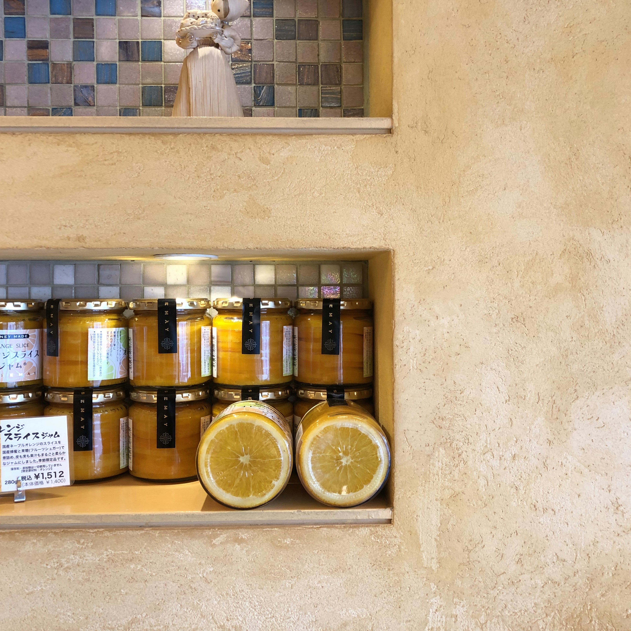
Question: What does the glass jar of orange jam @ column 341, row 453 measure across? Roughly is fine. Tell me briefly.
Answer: Approximately 73 millimeters.

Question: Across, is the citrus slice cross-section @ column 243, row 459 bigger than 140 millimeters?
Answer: no

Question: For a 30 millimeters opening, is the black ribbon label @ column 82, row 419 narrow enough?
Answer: yes

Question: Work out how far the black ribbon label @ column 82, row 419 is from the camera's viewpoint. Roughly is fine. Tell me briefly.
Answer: The depth is 542 millimeters.

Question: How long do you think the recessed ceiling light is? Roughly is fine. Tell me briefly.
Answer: About 58 millimeters.

